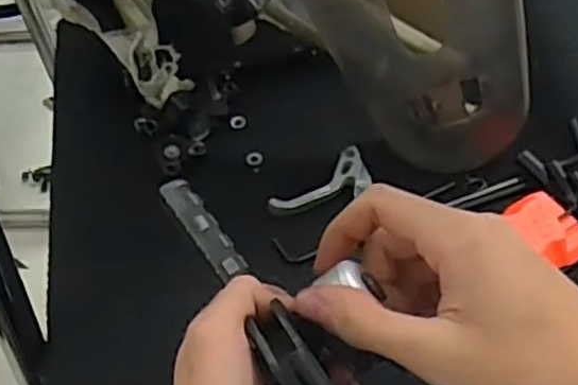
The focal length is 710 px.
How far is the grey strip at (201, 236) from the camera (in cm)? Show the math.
Endpoints: (169, 181), (237, 276)
True span ≈ 5.7 cm
Apparent span = √((237 - 169)² + (276 - 181)²) = 117 px
Distance from the camera = focal length × true span / apparent span = 710 × 5.7 / 117 = 34.6 cm
